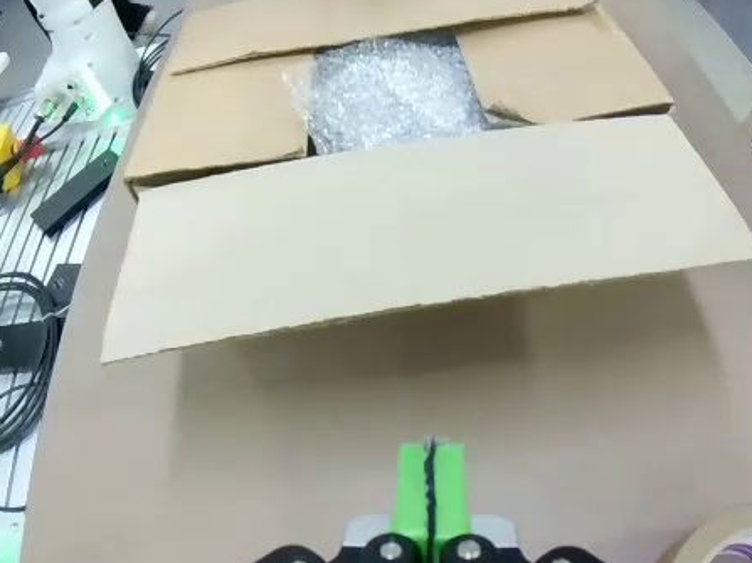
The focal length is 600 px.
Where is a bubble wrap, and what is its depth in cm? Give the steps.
Position in the image: (376, 93)
Endpoints: (296, 105), (469, 79)
Span in the image = √((469 - 296)² + (105 - 79)²) = 175 px
True span ≈ 11.7 cm
Distance = focal length × true span / span in the image = 600 × 11.7 / 175 = 40.1 cm
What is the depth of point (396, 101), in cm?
37.4
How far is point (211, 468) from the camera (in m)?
0.353
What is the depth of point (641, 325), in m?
0.378
